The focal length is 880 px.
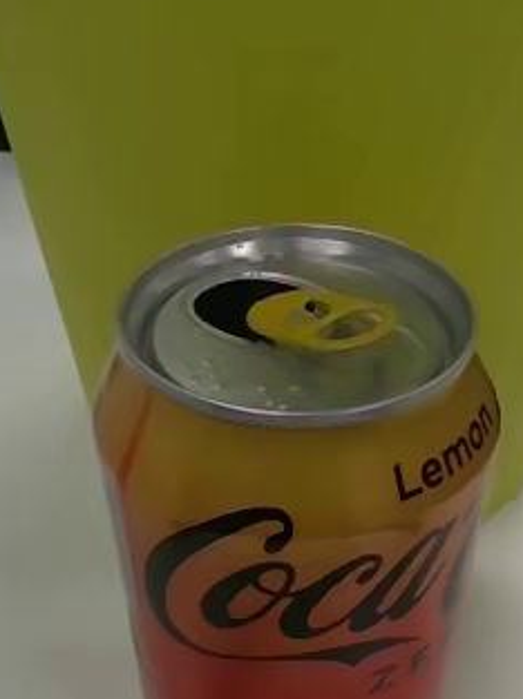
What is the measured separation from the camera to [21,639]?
22.7 cm

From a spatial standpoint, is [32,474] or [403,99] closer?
[403,99]

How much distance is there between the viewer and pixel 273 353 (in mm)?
123

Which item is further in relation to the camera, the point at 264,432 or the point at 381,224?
the point at 381,224

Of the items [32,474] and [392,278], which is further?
[32,474]

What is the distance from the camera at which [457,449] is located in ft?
0.392

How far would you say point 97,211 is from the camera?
0.218 meters

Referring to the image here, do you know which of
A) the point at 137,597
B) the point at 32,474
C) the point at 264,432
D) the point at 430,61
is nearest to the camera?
the point at 264,432

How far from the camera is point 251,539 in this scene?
116 mm

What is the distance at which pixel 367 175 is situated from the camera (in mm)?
181

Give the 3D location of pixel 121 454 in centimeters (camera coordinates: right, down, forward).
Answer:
(-2.0, 1.5, 12.4)

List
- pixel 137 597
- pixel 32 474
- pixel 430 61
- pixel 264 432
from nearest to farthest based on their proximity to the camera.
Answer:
1. pixel 264 432
2. pixel 137 597
3. pixel 430 61
4. pixel 32 474

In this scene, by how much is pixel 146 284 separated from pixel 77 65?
0.079m

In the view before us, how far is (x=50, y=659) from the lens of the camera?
0.221 metres

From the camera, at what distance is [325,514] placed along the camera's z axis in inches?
4.49

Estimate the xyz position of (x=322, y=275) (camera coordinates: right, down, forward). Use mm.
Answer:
(10, -11, 140)

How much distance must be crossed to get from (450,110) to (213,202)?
0.052 m

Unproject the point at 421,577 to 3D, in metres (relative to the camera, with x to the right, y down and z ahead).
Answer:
(0.023, 0.033, 0.125)

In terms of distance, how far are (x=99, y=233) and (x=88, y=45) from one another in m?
0.047

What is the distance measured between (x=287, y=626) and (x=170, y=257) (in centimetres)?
6.0

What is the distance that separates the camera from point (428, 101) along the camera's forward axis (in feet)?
0.565

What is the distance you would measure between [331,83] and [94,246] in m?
0.082

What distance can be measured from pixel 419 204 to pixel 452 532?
8.1 cm
